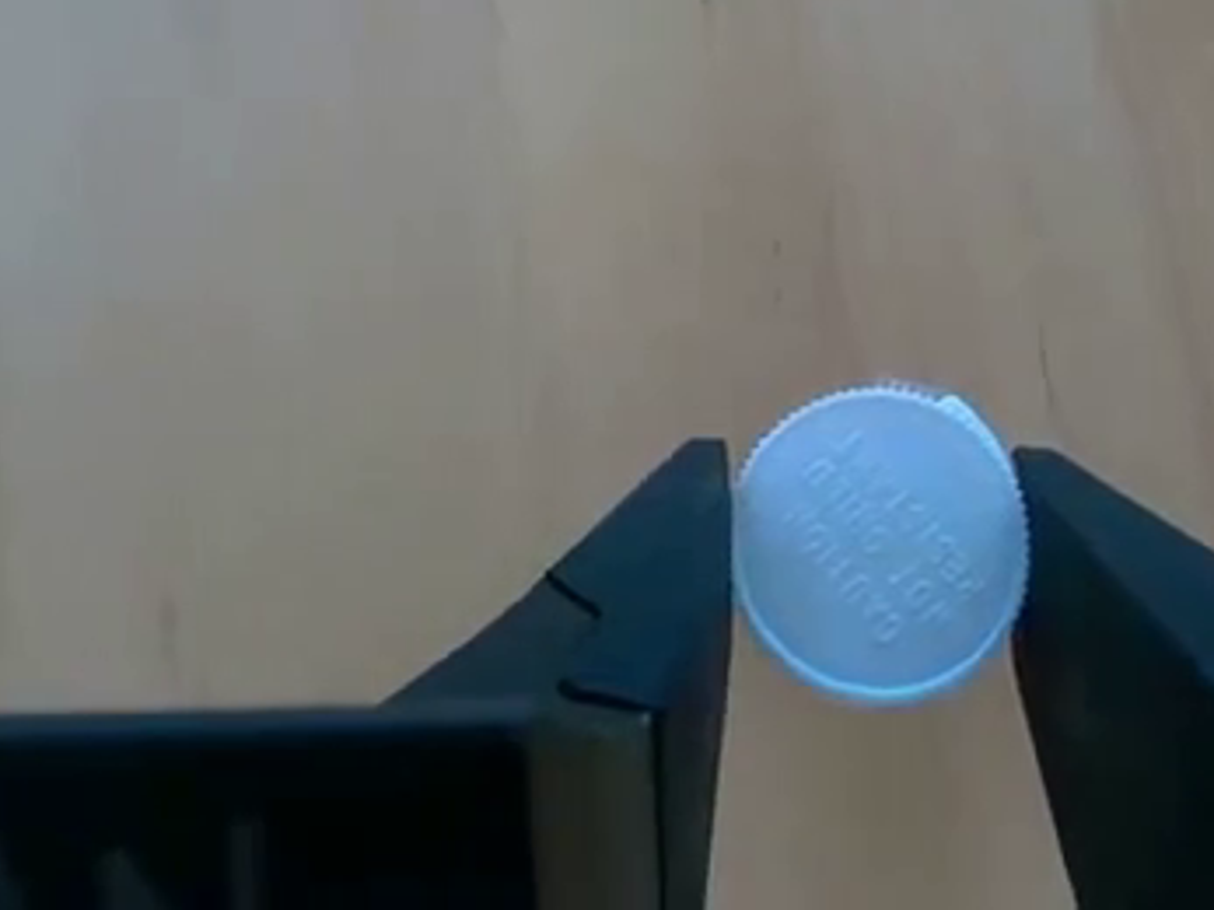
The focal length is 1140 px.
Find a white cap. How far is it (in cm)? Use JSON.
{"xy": [876, 505], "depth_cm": 9.5}
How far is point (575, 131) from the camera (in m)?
0.18
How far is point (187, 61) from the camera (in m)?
0.19
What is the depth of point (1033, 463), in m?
0.10
